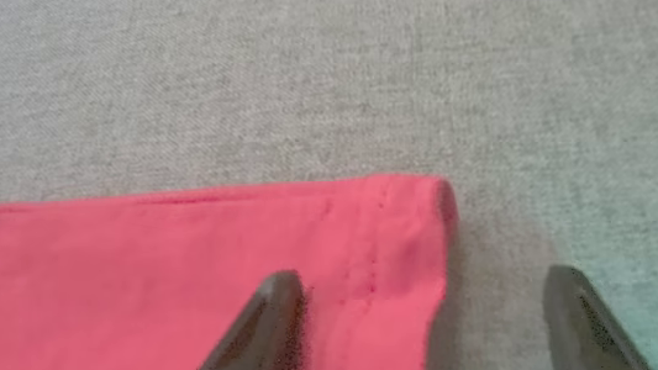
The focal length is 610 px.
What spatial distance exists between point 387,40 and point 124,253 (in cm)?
7.3

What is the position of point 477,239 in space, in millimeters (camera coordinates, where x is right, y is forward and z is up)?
(27, 106, -10)

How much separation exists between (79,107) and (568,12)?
0.119 metres

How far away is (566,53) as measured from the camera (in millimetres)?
125

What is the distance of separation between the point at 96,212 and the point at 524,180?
8.7cm

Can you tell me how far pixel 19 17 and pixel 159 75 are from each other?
71 mm

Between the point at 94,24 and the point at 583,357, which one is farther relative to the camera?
the point at 94,24

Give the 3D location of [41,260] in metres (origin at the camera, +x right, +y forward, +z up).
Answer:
(-0.057, 0.130, -0.016)

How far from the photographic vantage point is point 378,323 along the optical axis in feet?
0.316

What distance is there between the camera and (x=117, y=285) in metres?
0.121

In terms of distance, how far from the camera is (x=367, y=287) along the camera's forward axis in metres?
0.102

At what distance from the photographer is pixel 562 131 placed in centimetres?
11.4

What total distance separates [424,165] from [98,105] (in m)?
0.087

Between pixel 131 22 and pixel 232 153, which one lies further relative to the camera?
pixel 131 22

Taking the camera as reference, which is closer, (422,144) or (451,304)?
(451,304)

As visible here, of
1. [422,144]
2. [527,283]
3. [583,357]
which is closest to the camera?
[583,357]

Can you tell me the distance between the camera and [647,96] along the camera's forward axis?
0.369 ft

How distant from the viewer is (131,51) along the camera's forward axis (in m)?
0.170

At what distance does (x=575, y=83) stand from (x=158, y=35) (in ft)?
0.357

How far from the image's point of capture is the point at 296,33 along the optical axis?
15.4 centimetres

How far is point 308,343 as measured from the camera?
0.099m

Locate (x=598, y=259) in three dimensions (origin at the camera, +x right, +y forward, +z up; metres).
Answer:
(0.045, 0.097, -0.012)

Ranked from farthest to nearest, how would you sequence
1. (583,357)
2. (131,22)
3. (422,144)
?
(131,22) → (422,144) → (583,357)
